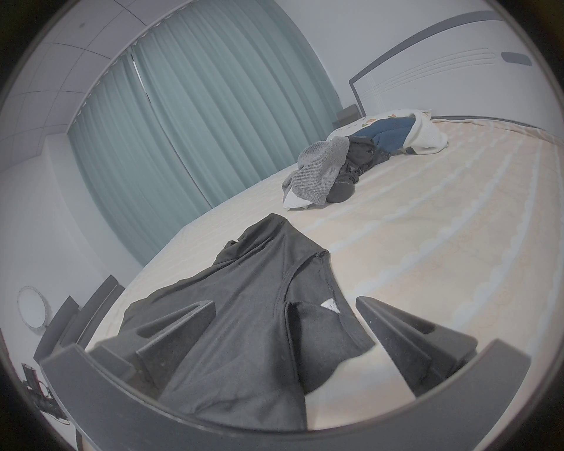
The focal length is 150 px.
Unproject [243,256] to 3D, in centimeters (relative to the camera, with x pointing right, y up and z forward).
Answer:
(-7.1, -5.7, 27.7)

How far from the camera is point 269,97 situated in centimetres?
114.8

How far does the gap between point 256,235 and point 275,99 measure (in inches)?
57.92

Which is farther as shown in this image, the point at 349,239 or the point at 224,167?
the point at 224,167

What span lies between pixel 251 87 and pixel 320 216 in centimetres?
151.0

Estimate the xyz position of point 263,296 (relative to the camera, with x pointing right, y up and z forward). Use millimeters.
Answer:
(-22, -90, 182)

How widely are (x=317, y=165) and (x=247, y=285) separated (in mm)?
253

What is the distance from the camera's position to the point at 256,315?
0.16m

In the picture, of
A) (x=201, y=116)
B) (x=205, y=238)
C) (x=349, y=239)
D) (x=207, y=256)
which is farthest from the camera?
(x=201, y=116)

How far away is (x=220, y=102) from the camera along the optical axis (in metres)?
1.11

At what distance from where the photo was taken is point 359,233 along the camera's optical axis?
20.0 centimetres

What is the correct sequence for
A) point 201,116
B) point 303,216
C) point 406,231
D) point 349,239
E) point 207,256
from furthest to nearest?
1. point 201,116
2. point 207,256
3. point 303,216
4. point 349,239
5. point 406,231

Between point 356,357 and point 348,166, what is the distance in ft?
1.21

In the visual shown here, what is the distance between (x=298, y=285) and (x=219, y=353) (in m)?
0.12

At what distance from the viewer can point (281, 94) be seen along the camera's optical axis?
1.14 meters

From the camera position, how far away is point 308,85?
114.4 centimetres

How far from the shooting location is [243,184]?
1474mm

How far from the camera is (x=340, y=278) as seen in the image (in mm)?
158

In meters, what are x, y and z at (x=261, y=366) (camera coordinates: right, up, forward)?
(-0.018, -0.130, 0.110)

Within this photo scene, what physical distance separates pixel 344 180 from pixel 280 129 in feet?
4.25

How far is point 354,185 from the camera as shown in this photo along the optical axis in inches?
13.03

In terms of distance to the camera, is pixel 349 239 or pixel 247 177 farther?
pixel 247 177

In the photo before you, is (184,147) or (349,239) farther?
(184,147)
